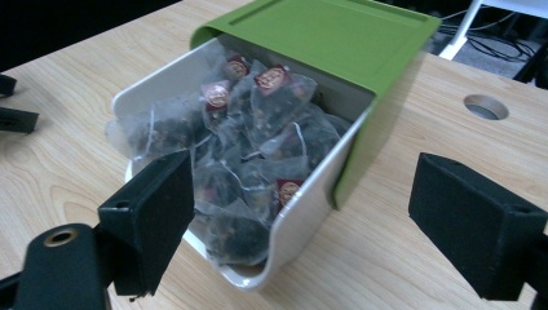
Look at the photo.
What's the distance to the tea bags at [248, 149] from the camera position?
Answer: 189 mm
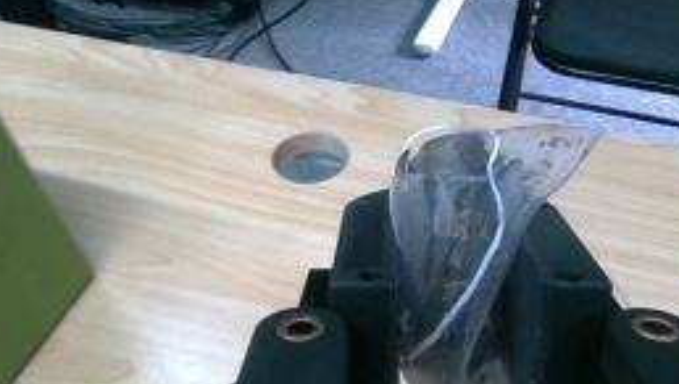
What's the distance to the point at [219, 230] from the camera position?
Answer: 336 mm
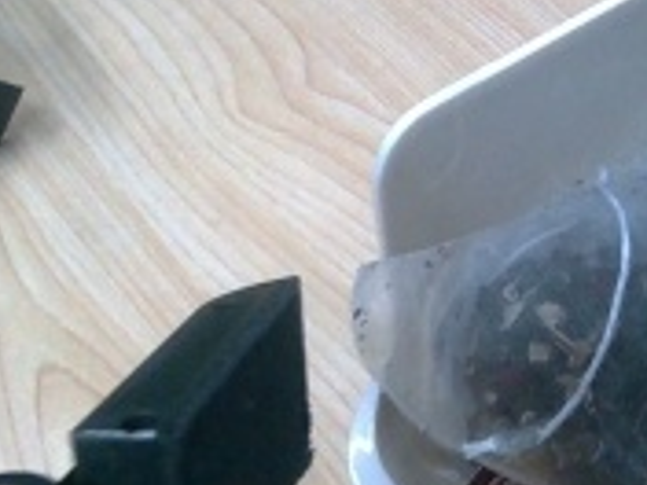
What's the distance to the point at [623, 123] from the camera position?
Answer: 127 mm
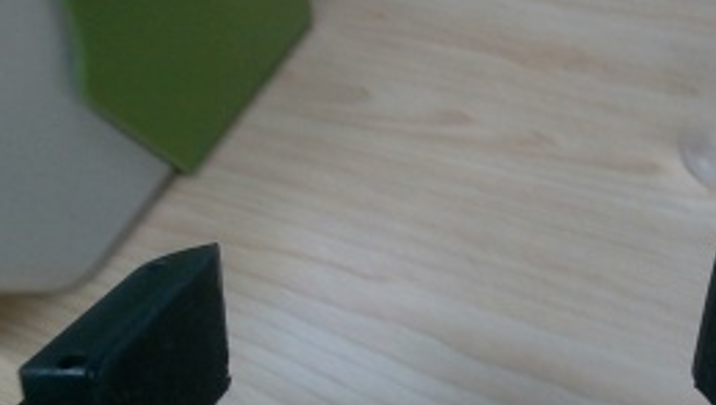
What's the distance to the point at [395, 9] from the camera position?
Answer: 338 mm
